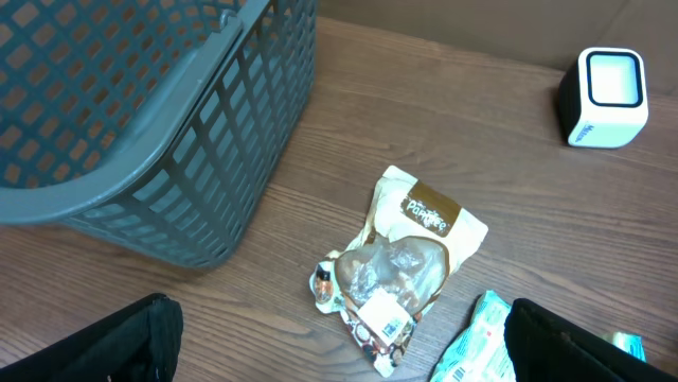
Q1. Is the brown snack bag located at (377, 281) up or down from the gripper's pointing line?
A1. Down

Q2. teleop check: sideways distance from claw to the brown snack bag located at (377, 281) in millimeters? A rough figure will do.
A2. Right 42 millimeters

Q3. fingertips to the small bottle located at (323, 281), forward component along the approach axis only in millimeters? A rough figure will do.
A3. Roughly 236 millimeters

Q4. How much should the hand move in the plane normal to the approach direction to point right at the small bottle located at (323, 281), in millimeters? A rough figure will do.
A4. Left 19 millimeters, down 191 millimeters

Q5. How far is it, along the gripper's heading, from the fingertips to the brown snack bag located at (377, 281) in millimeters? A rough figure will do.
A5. Roughly 235 millimeters

